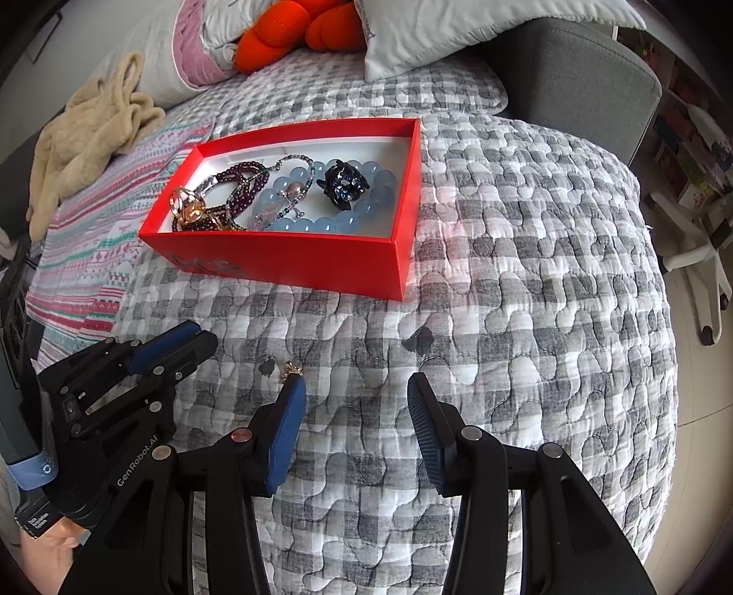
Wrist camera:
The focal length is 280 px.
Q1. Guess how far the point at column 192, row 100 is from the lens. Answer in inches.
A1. About 20.7in from the camera.

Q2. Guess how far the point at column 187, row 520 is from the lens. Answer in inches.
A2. About 1.9in from the camera.

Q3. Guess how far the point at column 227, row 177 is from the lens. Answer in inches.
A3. About 7.0in from the camera.

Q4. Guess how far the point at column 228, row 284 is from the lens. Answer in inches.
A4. About 7.3in from the camera.

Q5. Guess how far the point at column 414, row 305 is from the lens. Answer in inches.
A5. About 6.0in from the camera.

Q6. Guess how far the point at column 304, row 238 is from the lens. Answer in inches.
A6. About 4.5in from the camera.

